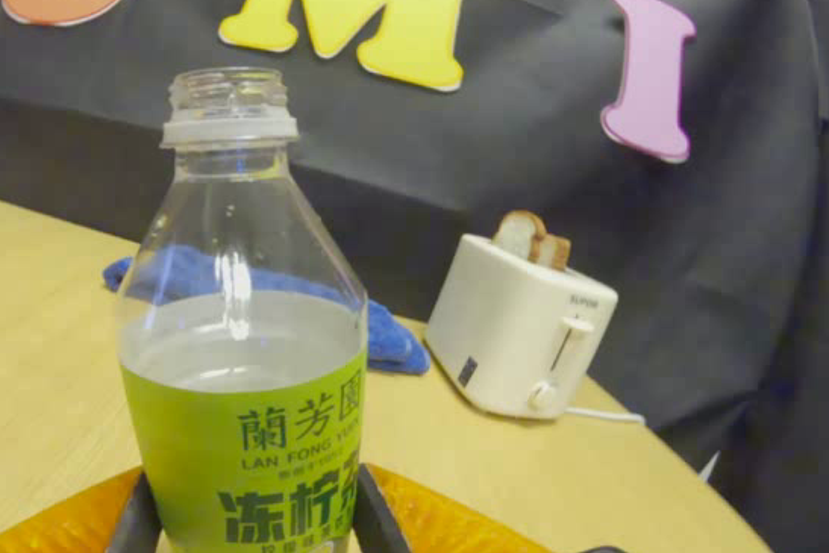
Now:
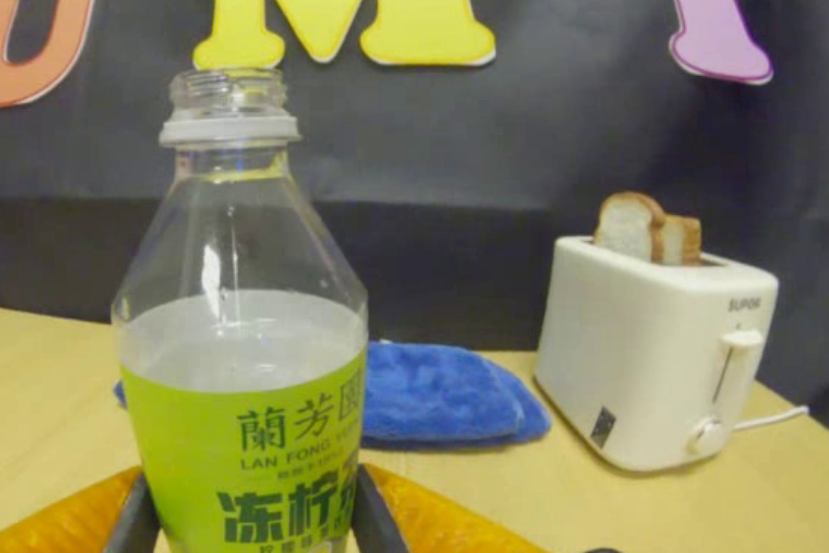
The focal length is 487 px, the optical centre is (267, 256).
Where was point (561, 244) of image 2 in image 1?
[466, 238]
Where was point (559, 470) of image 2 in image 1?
[436, 403]
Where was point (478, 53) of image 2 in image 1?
[446, 82]
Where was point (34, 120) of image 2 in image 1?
[64, 42]
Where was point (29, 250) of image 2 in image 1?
[25, 155]
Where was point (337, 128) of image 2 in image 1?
[318, 110]
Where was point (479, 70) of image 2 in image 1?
[443, 95]
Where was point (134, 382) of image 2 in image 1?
moved
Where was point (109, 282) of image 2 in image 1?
[98, 196]
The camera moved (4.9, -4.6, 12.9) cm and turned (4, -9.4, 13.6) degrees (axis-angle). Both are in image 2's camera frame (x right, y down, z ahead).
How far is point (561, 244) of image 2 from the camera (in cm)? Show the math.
Same point in image 1: (466, 238)
Lens distortion: too large to triangulate
Depth ≈ 39.8 cm
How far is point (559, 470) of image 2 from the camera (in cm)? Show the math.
Same point in image 1: (436, 403)
Lens distortion: too large to triangulate
Depth ≈ 27.8 cm
